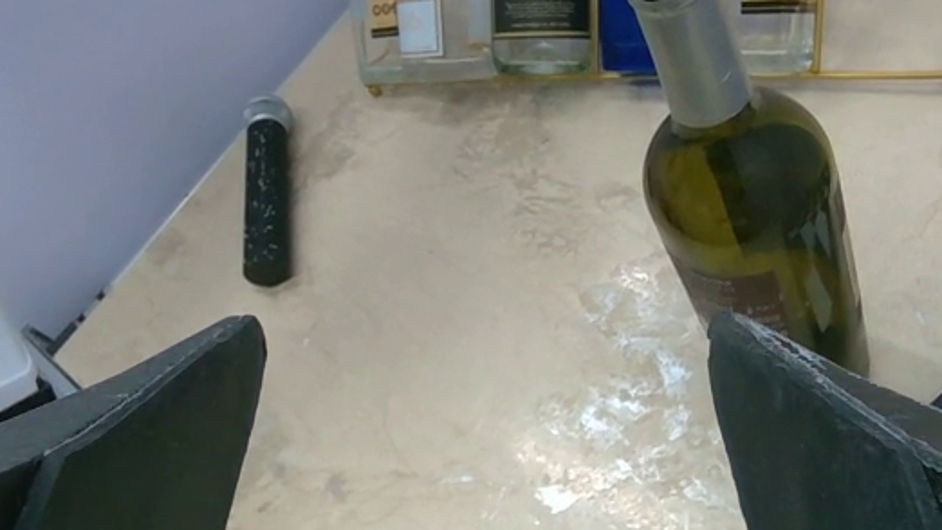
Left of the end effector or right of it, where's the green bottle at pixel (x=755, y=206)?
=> right
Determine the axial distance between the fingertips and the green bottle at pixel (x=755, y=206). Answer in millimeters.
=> 123
